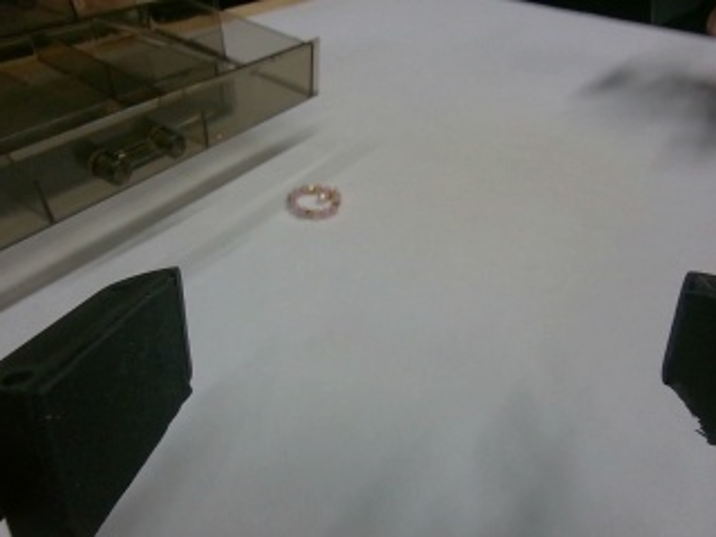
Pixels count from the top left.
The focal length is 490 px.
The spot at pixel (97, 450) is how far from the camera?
6.6 centimeters.
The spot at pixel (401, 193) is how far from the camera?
25.4 centimeters.
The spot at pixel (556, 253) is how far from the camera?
22.0 centimeters.
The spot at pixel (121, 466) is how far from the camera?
7.0 centimeters.
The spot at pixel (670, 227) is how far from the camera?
23.8 centimeters.
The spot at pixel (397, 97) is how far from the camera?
34.7 centimeters.
